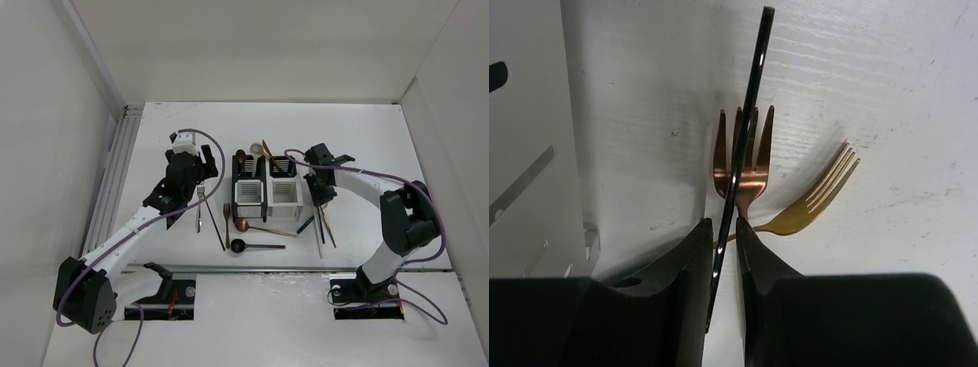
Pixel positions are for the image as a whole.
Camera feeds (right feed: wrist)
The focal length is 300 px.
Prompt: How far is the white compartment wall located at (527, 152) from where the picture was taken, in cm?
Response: about 8.9cm

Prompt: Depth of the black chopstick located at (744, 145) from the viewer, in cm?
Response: about 12.6cm

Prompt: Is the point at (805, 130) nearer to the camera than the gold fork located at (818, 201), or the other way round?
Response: the point at (805, 130)

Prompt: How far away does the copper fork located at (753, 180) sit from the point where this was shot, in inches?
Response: about 5.6in

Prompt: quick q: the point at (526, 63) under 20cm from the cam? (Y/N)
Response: Y

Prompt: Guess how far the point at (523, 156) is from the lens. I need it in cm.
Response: about 8.7cm

